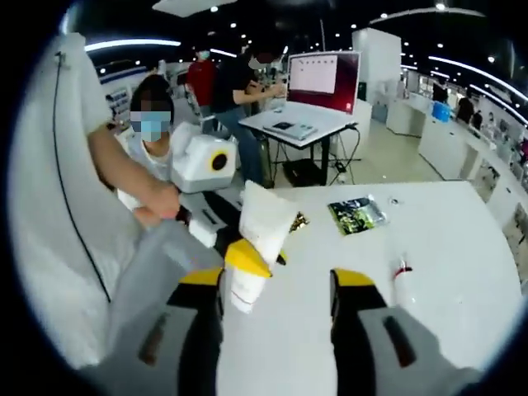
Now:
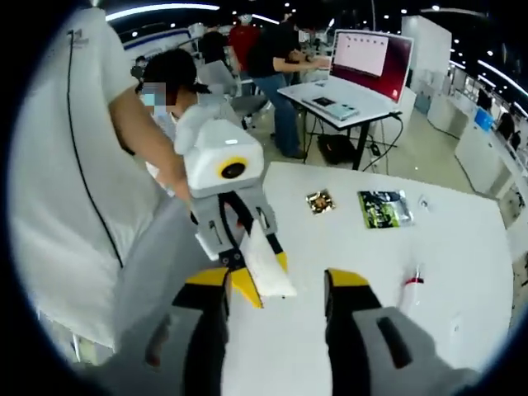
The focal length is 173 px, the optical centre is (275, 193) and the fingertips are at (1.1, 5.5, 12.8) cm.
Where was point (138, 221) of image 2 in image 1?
[121, 257]
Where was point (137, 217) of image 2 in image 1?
[120, 251]
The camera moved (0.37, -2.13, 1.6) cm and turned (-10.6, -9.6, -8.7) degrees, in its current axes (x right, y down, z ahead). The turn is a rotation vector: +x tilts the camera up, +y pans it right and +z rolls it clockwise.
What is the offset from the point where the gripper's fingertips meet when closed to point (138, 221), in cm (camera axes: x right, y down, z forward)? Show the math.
Match in image 1: (121, 257)
Lens distortion: too large to triangulate
Depth ≈ 22.2 cm
Right of the camera ≈ -23.3 cm
Down from the camera ≈ 4.8 cm
From the fingertips = (right, down, depth) - fingertips = (-23.3, 4.8, 22.2) - (1.1, 5.5, 12.8) = (-24.4, -0.7, 9.4) cm
Between the fingers? no
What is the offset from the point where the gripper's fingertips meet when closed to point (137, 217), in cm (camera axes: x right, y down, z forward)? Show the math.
Match in image 1: (120, 251)
Lens distortion: too large to triangulate
Depth ≈ 22.1 cm
Right of the camera ≈ -23.3 cm
Down from the camera ≈ 4.1 cm
From the fingertips = (right, down, depth) - fingertips = (-23.3, 4.1, 22.1) - (1.1, 5.5, 12.8) = (-24.4, -1.4, 9.3) cm
Between the fingers? no
